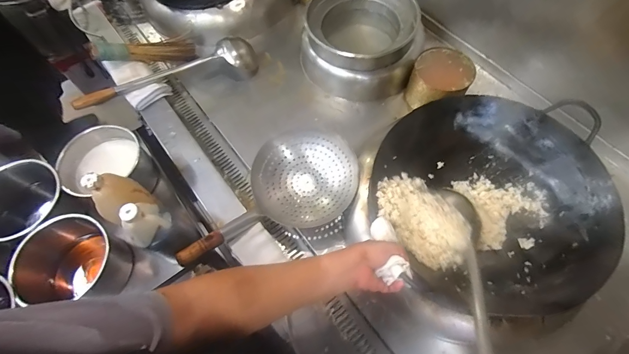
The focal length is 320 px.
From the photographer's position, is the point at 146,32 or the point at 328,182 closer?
the point at 328,182

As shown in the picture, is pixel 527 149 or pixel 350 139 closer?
pixel 527 149

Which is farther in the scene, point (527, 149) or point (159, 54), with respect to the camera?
point (159, 54)

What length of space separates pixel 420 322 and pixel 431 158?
0.357 meters

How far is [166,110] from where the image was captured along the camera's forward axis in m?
0.899

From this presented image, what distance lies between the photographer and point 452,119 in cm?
72.4

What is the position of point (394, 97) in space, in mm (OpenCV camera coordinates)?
(238, -234, 957)

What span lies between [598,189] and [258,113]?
2.674ft

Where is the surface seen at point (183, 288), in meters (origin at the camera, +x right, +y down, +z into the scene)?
(-0.161, 0.137, 0.398)

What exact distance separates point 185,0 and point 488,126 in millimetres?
953

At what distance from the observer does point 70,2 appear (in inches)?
41.45

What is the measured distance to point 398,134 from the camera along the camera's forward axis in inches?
27.39

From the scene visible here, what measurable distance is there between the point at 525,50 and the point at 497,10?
0.441ft

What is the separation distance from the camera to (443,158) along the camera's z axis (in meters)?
0.742

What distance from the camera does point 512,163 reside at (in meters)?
0.718

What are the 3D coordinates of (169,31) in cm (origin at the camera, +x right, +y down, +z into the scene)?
(-50.7, -51.1, 113.5)

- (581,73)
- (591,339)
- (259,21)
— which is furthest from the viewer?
(259,21)

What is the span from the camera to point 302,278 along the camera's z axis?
18.30 inches

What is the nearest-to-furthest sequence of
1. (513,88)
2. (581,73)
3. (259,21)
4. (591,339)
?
(591,339), (581,73), (513,88), (259,21)

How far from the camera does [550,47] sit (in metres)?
0.839

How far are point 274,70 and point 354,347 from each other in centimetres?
79.3

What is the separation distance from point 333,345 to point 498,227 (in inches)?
15.97

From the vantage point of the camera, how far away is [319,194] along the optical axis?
807mm
